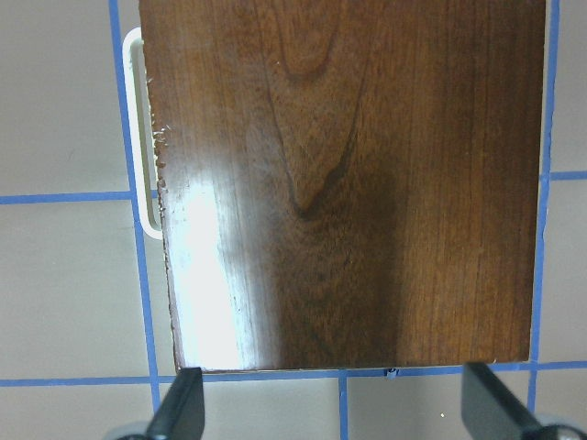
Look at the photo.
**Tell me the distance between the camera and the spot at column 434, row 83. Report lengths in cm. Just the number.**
27.7

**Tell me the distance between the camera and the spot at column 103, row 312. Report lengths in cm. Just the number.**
53.1

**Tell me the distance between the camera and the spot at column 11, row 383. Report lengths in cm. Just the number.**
55.0

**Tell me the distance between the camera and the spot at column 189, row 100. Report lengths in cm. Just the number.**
28.0

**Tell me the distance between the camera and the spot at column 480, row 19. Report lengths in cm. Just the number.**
27.0

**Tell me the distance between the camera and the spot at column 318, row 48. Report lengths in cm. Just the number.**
27.4

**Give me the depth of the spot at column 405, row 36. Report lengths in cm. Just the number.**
27.2

